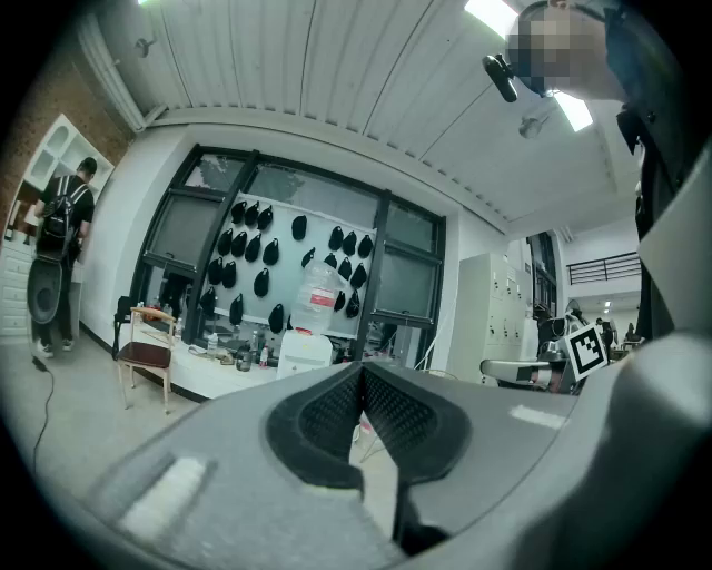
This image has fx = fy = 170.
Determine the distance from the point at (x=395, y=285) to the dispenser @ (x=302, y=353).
Looks like 4.2 feet.
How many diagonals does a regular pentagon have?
A regular pentagon has five diagonals.
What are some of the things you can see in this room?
People, a chair, a water dispenser, windows, lockers, a gripper
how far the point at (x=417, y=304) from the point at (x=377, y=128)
They're about 6.7 feet apart.
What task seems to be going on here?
No clear task is visible; the gripper isn't obviously handling anything while people stand around the room.
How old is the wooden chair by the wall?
I can't tell the chair's age from a photo.
